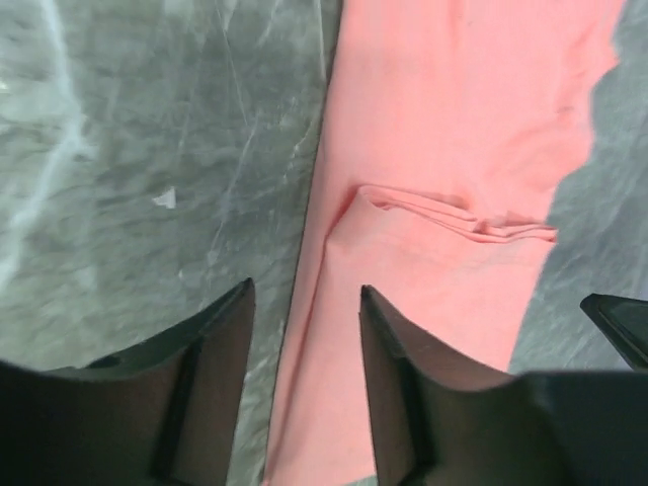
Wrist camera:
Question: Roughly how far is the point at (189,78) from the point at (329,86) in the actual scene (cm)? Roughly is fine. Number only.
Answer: 7

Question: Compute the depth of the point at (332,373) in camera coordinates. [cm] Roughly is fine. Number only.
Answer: 25

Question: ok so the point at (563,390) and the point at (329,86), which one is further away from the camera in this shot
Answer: point at (329,86)

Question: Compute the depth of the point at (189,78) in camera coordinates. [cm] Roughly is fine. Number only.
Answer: 16

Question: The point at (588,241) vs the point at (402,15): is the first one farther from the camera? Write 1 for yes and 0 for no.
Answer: 1

